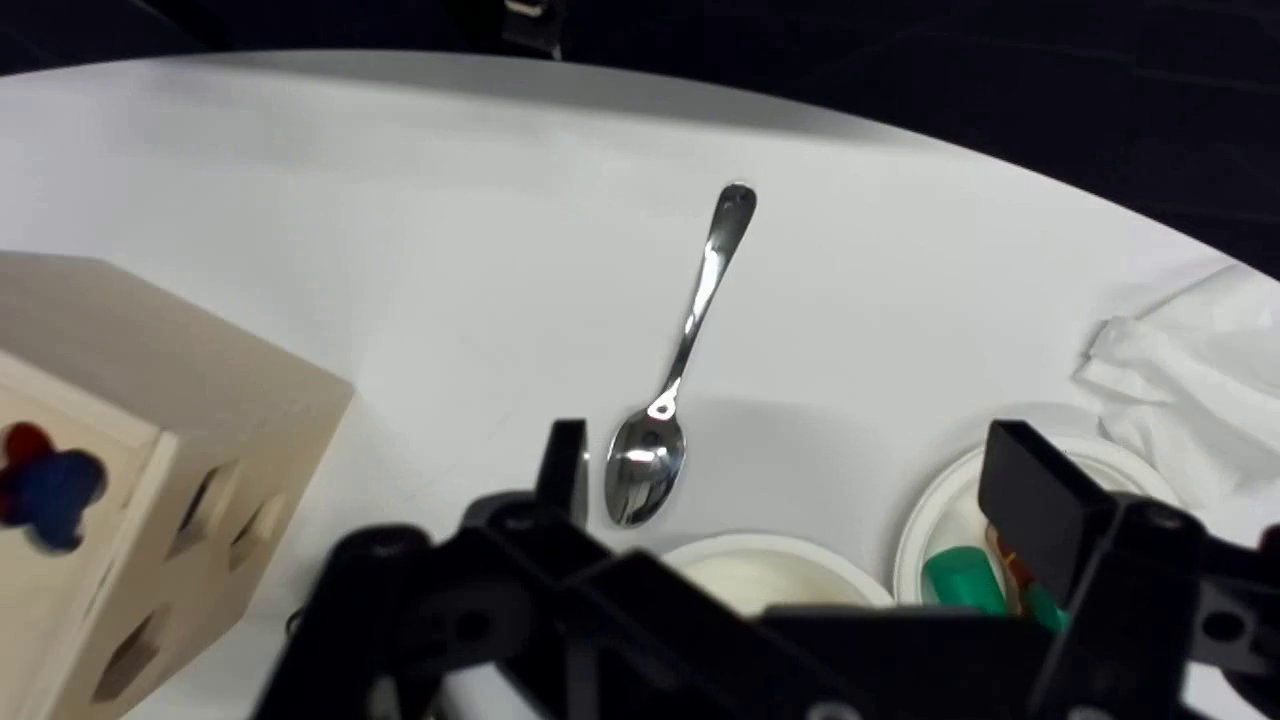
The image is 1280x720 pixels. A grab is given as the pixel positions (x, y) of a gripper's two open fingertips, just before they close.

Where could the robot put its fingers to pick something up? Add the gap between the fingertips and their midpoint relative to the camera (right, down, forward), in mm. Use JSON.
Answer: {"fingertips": [[1095, 491], [1134, 431]], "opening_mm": 36, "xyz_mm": [241, 51, 377]}

